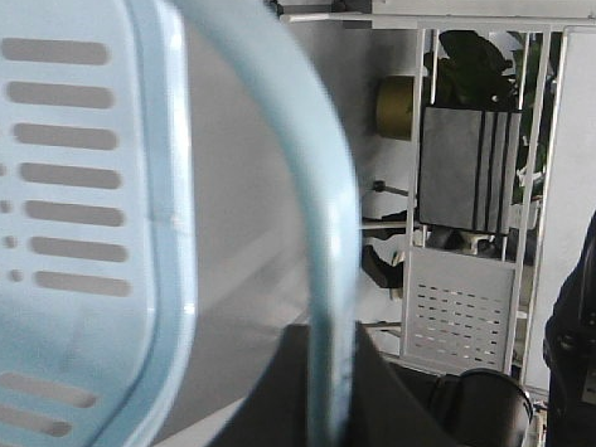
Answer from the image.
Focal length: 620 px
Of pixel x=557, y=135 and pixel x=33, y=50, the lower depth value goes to pixel x=33, y=50.
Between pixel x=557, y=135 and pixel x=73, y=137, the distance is 1.78 metres.
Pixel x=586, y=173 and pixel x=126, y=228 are 1.79 metres apart.
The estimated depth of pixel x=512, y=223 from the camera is 1.97 metres.
